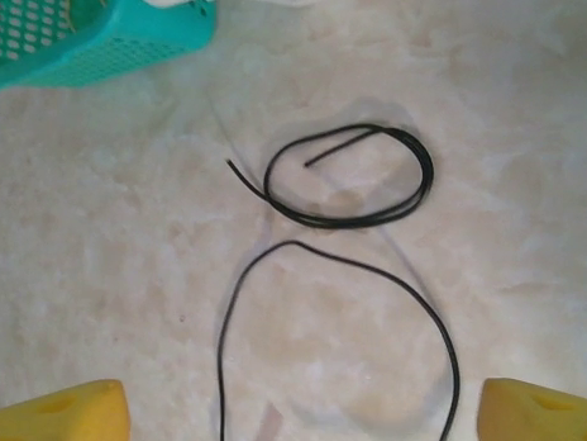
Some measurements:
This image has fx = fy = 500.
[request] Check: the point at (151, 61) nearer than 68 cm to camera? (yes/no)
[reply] yes
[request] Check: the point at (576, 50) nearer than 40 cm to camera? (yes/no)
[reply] yes
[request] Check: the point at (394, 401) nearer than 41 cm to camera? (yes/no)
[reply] yes
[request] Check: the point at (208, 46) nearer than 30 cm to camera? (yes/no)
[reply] no
